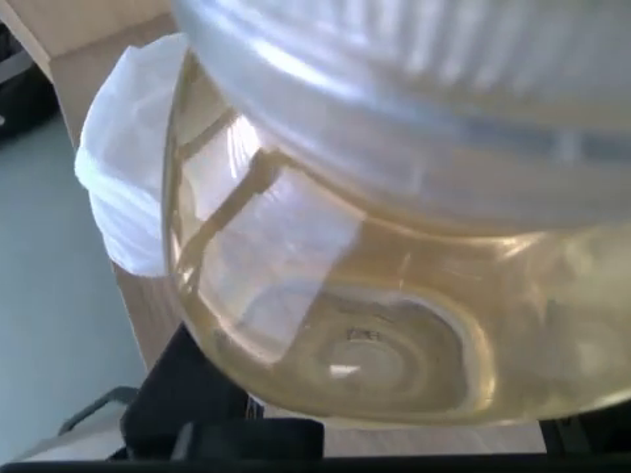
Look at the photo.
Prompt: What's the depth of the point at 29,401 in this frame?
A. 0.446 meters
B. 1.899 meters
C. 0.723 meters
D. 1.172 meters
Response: D. 1.172 meters

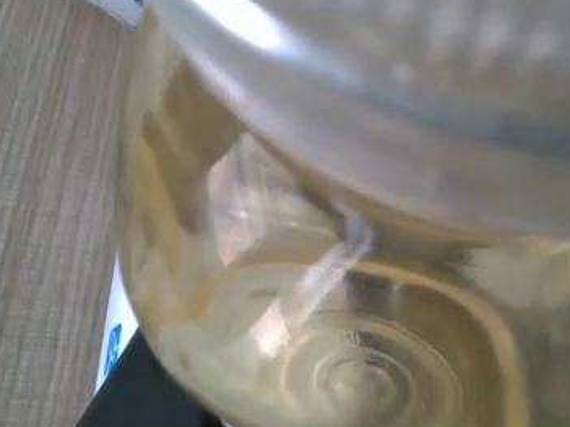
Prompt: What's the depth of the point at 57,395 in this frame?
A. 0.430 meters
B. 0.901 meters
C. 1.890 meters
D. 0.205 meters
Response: D. 0.205 meters

